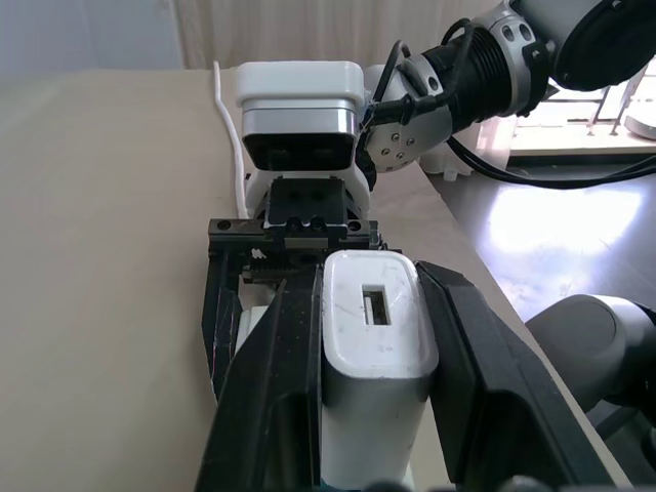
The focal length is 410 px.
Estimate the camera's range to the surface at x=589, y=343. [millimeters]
I'd say 345 mm.
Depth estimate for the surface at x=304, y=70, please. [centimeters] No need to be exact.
Maybe 14 cm.
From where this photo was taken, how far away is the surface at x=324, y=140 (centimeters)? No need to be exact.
It's about 15 cm away.
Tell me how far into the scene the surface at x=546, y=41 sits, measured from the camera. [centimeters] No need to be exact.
23 cm.
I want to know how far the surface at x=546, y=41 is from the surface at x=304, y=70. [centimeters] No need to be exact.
About 18 cm.
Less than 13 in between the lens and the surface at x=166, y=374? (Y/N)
Y
